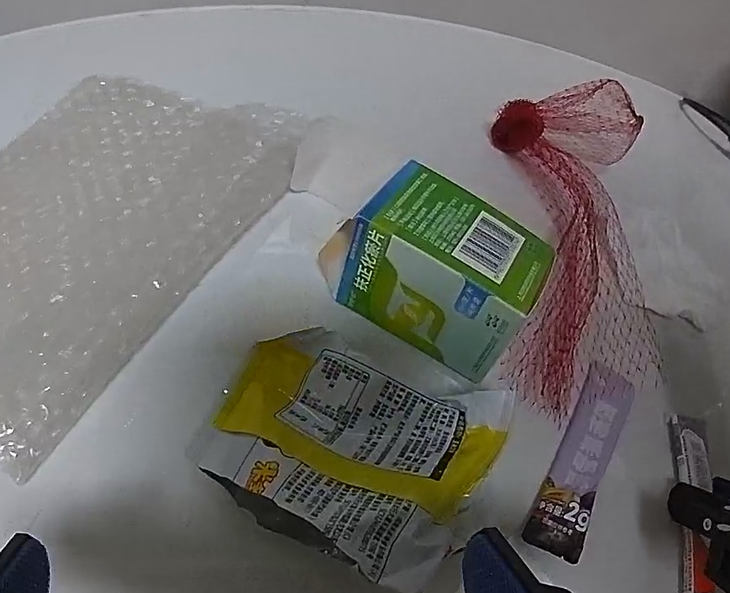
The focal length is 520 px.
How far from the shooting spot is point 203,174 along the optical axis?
262 mm

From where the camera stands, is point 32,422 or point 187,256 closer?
point 32,422

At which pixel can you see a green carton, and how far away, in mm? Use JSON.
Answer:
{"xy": [452, 260], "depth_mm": 193}

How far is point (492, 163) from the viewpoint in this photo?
0.313m

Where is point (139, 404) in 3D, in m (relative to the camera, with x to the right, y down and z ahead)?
(-0.089, 0.042, 0.188)

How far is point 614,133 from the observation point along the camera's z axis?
0.308 meters

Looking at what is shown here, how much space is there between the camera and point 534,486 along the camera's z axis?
202mm

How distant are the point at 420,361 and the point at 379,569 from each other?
0.327 feet

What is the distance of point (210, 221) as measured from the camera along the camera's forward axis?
0.245 metres

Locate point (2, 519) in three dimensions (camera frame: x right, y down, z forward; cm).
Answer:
(-13.8, 8.2, 15.0)

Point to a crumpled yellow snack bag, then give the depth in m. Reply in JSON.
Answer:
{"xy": [359, 453], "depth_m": 0.179}

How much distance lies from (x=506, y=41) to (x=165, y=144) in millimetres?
327

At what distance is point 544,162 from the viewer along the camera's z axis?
301 mm

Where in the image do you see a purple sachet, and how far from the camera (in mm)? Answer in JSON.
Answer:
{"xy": [586, 462], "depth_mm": 207}

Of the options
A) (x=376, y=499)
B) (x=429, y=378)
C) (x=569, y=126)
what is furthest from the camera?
(x=569, y=126)

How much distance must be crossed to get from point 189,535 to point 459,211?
0.541 ft

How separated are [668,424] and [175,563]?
0.247 m

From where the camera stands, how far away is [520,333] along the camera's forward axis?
24.0 centimetres

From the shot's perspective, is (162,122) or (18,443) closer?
(18,443)

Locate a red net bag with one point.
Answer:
(578, 286)

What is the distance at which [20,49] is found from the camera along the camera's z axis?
0.327 m
